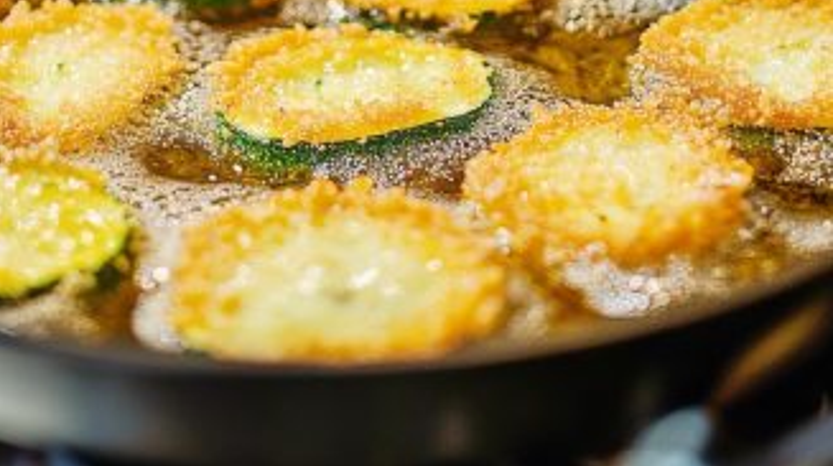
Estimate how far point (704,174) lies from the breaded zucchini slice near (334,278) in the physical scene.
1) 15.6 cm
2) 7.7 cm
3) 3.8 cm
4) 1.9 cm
2
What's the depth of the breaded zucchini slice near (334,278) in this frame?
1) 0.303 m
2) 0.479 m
2
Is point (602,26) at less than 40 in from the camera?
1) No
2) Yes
2
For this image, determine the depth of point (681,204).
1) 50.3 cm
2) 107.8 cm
1
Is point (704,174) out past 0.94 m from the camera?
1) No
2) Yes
1
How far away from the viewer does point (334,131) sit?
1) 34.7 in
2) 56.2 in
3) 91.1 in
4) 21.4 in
4
